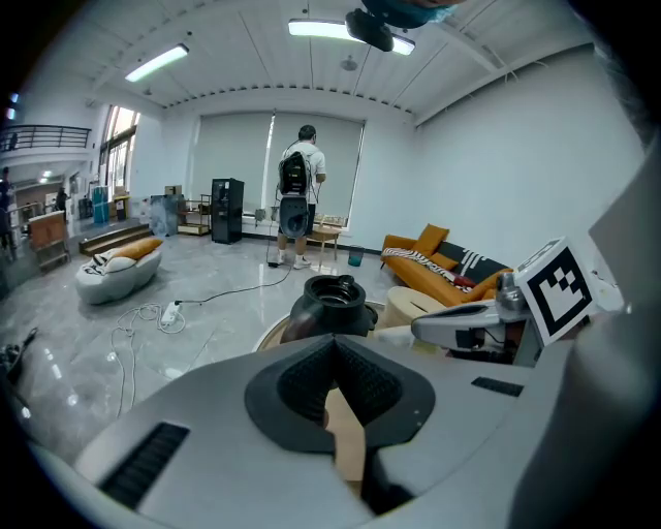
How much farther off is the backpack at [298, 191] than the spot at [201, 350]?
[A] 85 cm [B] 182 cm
A
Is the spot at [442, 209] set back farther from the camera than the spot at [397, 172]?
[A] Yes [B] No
B
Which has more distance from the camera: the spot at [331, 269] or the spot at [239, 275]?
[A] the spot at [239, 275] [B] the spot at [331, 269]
B
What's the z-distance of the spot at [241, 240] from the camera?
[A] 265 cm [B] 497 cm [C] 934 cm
A
